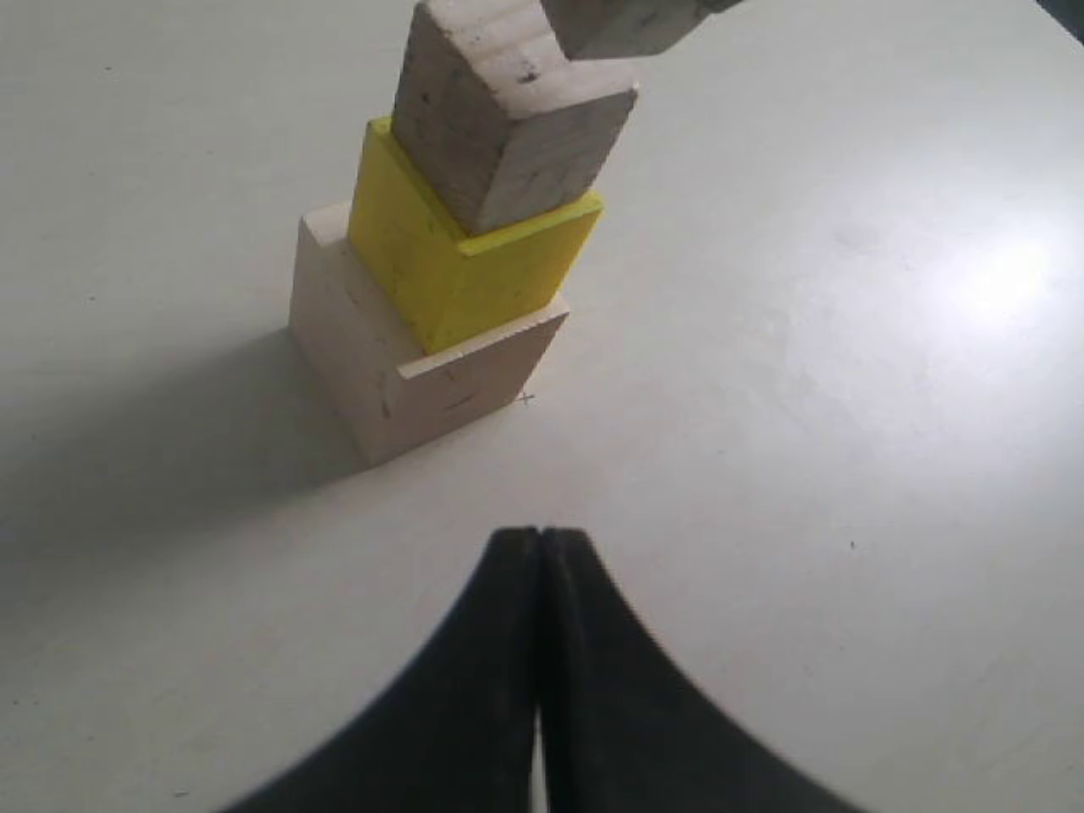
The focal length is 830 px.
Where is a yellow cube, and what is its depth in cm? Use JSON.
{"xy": [453, 283], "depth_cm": 26.8}
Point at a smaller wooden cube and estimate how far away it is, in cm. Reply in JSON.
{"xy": [400, 397], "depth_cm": 30.8}
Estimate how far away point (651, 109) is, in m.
0.55
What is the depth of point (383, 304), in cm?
30.7
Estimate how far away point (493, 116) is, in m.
0.22
